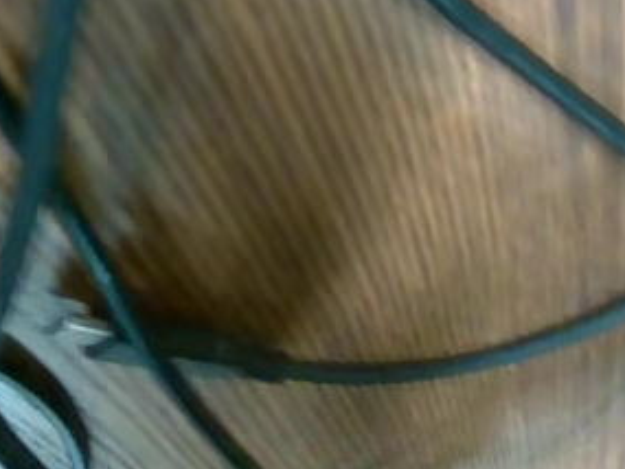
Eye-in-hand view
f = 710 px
### What distance is the flat plug located at (84, 332) from the camera at, in cm? Digits only.
11.0

### Give me the range from the camera to pixel (523, 345). In cm, please. Digits only.
15.1

### For pixel (51, 452) and pixel (5, 200), whose distance to the camera is larger?
pixel (51, 452)

### does pixel (514, 250) exceed 30 centimeters in distance from the camera
No.

### How far off is pixel (150, 272) from whoever took this picture, in cm? Digits only.
10.7

### Find the depth of pixel (211, 145). In cm, please. Digits only.
9.5

### Estimate the camera's range to pixel (253, 23). In cm, please. Digits only.
8.6

